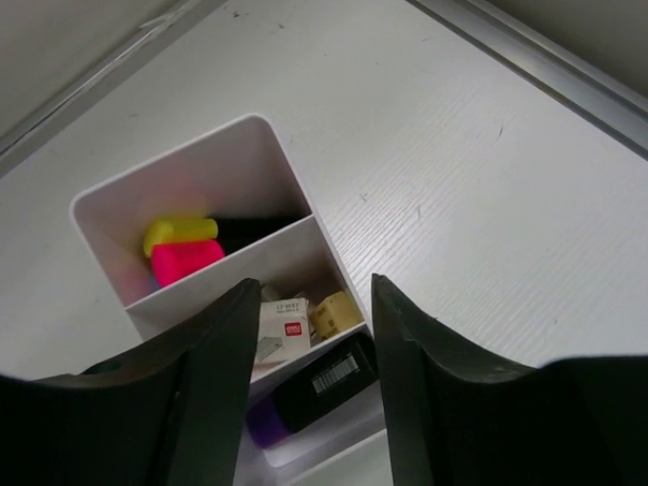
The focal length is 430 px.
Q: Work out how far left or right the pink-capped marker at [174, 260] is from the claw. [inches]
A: left by 3 in
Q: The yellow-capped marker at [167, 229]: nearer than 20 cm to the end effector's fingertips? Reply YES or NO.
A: YES
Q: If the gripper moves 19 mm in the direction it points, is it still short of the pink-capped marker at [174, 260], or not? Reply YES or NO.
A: YES
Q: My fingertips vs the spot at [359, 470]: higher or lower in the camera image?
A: higher
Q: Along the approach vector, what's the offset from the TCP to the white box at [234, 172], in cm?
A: 8 cm
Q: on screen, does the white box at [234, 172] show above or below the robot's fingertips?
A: above
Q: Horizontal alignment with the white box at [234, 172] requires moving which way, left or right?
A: left
